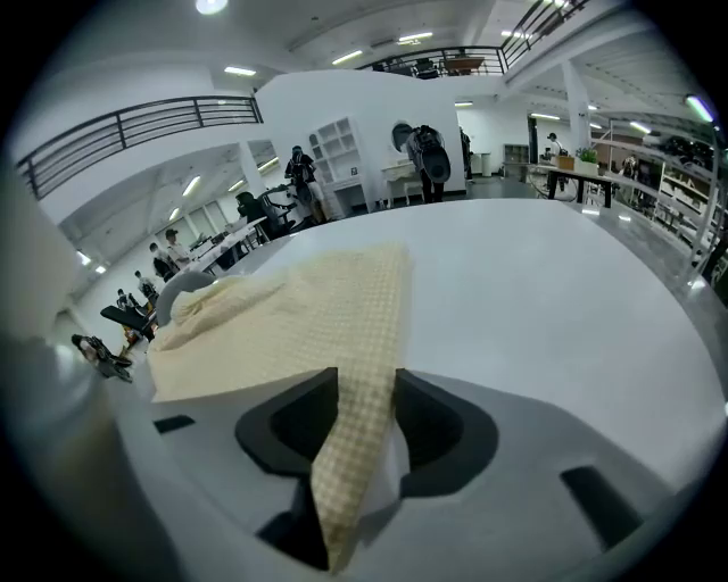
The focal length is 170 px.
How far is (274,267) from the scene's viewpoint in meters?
0.346

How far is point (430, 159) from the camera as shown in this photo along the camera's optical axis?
69.73 inches

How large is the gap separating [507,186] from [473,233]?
466.1cm

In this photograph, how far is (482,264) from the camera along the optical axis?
0.568ft

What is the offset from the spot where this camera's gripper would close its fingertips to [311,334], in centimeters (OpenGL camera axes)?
(-4.0, 1.1, -3.2)

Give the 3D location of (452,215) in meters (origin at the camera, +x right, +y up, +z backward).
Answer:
(0.170, 0.138, -0.308)

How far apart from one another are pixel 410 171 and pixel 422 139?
1.092m

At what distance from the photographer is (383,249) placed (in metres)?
0.244

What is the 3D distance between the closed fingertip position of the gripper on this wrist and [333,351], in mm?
26

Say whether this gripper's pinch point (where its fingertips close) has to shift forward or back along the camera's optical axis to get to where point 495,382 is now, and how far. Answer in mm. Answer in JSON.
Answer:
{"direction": "back", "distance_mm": 20}

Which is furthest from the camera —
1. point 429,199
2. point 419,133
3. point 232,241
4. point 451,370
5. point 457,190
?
point 457,190

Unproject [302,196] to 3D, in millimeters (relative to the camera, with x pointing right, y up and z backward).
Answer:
(-1261, 1738, -3027)

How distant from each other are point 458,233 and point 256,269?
43.2 cm

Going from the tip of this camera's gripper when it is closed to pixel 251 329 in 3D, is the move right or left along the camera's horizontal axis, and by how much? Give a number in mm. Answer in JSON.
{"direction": "left", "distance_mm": 111}

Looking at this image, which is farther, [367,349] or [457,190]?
[457,190]

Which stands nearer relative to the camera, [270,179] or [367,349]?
[367,349]

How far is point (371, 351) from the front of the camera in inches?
5.16

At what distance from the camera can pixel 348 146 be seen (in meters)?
2.865

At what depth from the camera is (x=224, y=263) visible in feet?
5.552

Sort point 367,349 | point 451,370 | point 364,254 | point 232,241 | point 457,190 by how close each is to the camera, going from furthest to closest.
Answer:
point 457,190 → point 232,241 → point 364,254 → point 367,349 → point 451,370

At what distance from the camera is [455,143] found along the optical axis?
7.984 ft

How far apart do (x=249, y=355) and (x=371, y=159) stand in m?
3.870

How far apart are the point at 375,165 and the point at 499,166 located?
4.214 metres

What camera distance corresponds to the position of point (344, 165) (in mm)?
3186

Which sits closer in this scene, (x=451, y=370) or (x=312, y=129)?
(x=451, y=370)

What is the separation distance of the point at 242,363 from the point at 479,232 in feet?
1.135

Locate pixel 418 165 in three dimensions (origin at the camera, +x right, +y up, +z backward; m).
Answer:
(0.704, 1.637, -2.023)
